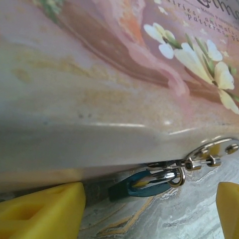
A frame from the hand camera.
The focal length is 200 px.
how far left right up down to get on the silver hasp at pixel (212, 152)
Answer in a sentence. To line the gripper up with the silver hasp at pixel (212, 152), it should move 2.1 centimetres to the right and 3.2 centimetres up.
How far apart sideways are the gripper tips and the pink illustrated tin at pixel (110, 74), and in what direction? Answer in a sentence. The left/right displacement of the pink illustrated tin at pixel (110, 74) relative to the tool tip is 0.8 centimetres to the left.
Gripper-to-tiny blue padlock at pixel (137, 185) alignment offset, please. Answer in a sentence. The planar move that aligns the end effector with the tiny blue padlock at pixel (137, 185) is 0.6 centimetres to the left and 0.3 centimetres up.
